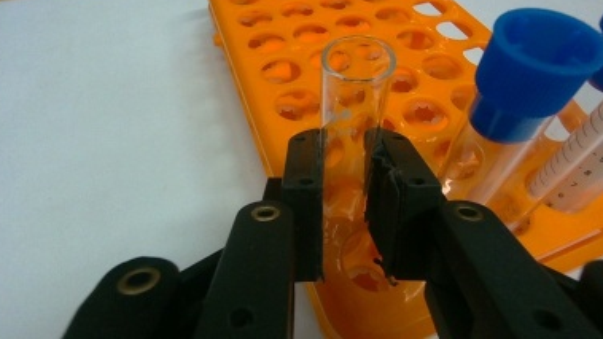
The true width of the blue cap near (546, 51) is 1.5 centimeters.
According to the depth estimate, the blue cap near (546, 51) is 5.4 centimeters from the camera.
